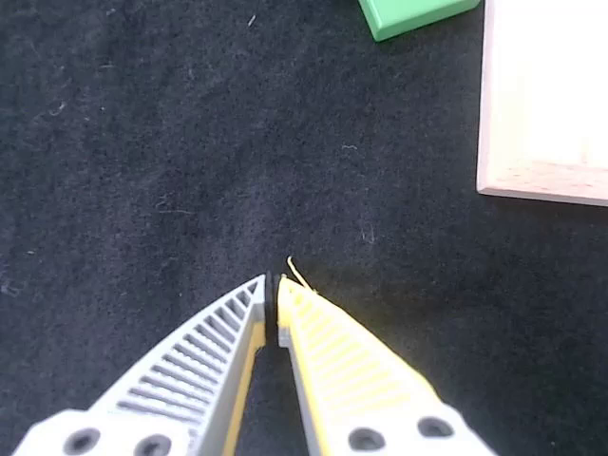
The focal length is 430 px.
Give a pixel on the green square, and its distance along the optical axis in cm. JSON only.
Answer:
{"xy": [413, 14], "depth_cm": 13.8}

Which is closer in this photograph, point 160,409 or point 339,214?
point 160,409

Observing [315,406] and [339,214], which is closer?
[315,406]

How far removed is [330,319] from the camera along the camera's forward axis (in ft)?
0.352

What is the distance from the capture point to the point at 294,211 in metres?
0.139

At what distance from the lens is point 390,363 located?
9.1 centimetres

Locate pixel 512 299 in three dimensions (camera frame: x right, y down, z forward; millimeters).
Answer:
(69, 24, 136)

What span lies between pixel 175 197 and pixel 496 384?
0.383 feet

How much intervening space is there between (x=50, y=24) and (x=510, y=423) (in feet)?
0.651

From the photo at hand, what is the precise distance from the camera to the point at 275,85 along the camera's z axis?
144 mm

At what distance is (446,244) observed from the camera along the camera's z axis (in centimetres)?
13.8

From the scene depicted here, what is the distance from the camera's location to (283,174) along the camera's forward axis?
0.141 metres

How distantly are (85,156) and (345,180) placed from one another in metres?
0.086

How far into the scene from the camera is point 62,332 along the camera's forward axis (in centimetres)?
13.7

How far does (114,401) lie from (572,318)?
0.132 m

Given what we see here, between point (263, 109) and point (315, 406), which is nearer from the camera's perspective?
point (315, 406)

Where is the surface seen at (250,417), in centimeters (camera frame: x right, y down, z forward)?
(-1.3, 6.0, 13.4)

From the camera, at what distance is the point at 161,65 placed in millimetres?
145
